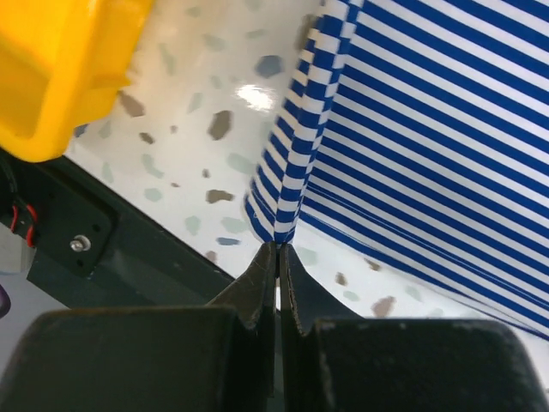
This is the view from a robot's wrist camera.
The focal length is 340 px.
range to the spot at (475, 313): 21.8 cm.
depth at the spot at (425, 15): 15.8 cm.
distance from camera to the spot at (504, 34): 15.5 cm.
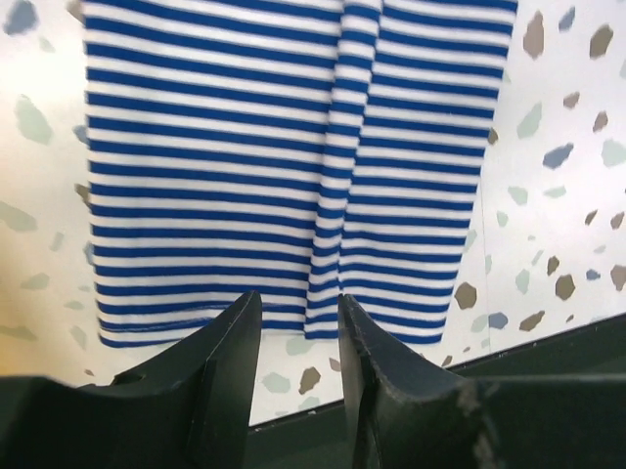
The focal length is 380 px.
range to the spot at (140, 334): 20.6 cm.
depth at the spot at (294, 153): 19.0 cm.
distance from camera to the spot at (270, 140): 18.6 cm.
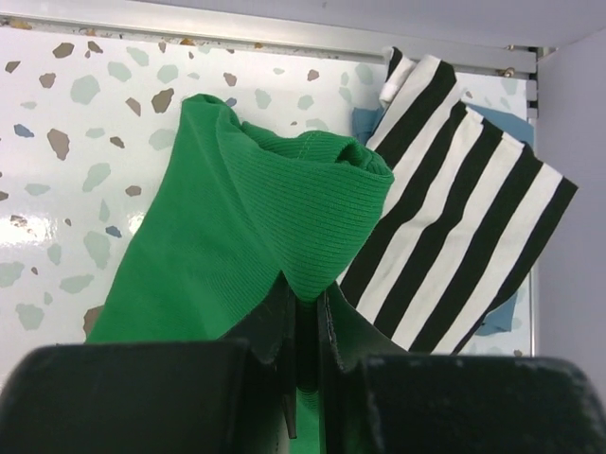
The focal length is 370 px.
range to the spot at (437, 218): 29.6 cm.
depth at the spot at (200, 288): 21.7 cm.
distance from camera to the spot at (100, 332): 23.7 cm.
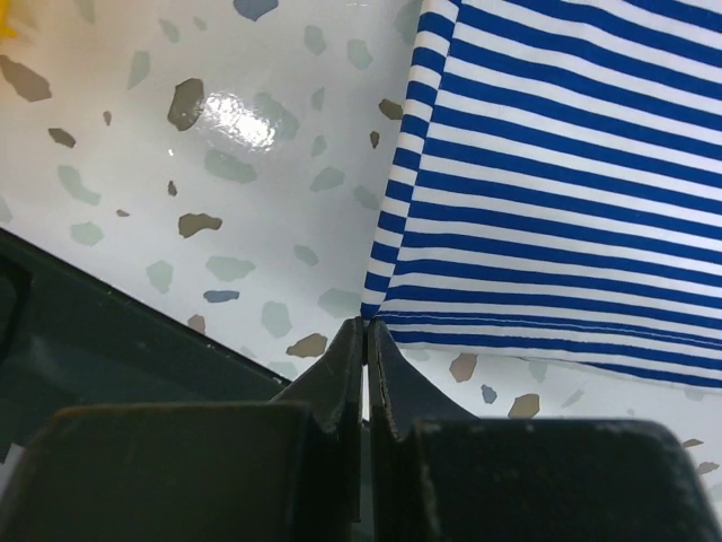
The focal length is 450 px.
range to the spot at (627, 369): 20.6 cm.
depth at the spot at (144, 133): 17.2 cm.
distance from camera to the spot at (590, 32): 14.9 cm.
